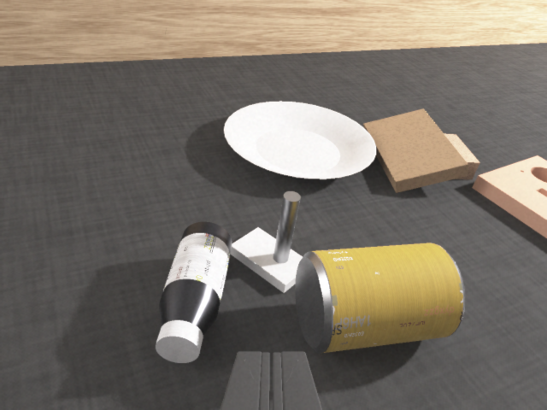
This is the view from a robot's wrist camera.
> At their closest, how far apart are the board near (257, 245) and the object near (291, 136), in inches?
3 inches
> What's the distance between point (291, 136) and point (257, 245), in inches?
9 inches
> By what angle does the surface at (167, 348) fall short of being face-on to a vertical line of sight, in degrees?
90°
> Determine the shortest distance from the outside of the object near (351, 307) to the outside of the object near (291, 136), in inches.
5 inches
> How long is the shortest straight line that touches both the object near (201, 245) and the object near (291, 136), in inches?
5 inches
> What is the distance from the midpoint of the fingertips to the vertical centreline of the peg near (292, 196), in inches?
9 inches
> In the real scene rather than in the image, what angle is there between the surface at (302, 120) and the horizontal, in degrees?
27°
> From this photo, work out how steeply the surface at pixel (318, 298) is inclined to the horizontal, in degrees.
90°
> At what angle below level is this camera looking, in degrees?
37°
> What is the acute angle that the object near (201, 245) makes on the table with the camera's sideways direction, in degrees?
86°
